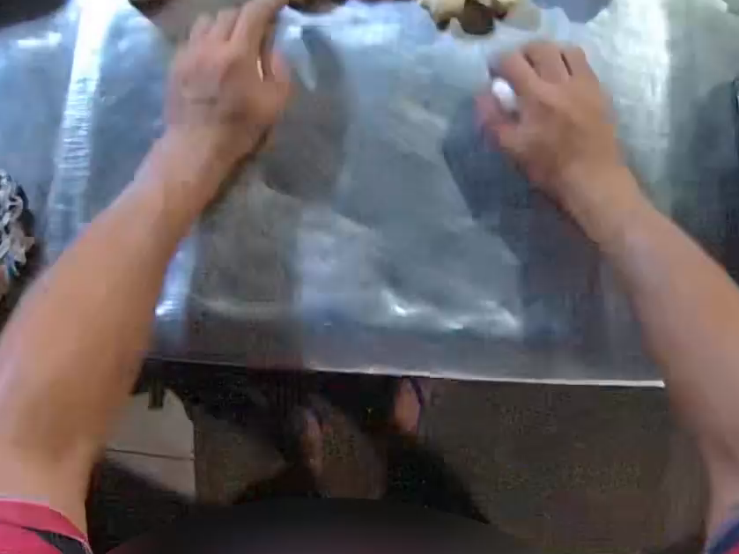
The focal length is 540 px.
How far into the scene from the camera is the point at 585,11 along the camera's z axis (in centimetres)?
45.7

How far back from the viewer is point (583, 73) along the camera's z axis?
390 mm

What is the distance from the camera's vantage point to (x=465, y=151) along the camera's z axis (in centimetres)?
45.3

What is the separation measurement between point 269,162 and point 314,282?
111 millimetres

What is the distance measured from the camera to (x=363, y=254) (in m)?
0.451

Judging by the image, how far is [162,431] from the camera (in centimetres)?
132.8

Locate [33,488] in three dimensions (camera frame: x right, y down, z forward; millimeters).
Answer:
(-185, 113, 237)

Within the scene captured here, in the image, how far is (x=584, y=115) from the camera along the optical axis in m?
0.384

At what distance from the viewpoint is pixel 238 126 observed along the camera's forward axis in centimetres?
40.0

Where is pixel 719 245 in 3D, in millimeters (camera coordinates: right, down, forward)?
(340, -34, 447)

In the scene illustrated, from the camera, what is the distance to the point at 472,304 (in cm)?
44.4

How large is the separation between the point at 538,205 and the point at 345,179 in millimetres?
168

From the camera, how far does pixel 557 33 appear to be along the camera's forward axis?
0.451 meters

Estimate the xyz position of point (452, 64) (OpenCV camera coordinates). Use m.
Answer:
(0.071, -0.186, 0.445)
